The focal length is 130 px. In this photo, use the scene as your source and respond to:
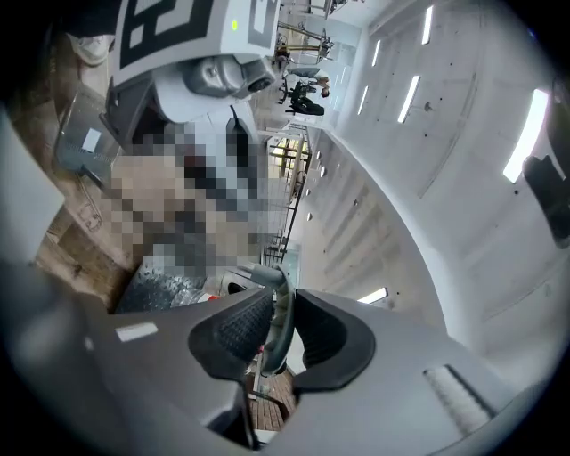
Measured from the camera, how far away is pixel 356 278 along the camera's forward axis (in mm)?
8653

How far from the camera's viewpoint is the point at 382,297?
4.439 meters

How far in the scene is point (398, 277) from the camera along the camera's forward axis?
4909 mm

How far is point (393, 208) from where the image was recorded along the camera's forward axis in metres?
3.538

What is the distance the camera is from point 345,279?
1025.4 cm

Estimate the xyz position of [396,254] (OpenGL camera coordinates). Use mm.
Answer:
(5949, -1700, -5459)

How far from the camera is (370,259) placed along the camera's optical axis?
7.699 meters

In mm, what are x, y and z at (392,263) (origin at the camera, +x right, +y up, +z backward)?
(5876, -2209, -5639)

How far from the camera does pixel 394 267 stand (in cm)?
534.6

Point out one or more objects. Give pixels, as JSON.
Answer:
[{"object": "dustpan handle", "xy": [274, 278]}]

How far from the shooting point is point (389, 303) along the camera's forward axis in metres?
4.158
